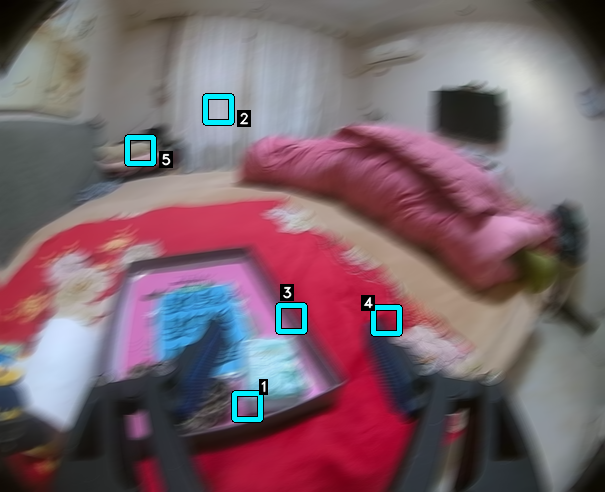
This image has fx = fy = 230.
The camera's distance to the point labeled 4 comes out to 29.4 centimeters.
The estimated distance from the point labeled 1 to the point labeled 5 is 204.9 centimeters.
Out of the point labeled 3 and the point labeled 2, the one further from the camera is the point labeled 2.
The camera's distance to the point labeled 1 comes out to 16.5 centimeters.
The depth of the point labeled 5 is 143.8 centimeters.
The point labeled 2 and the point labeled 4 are 291.4 centimeters apart.
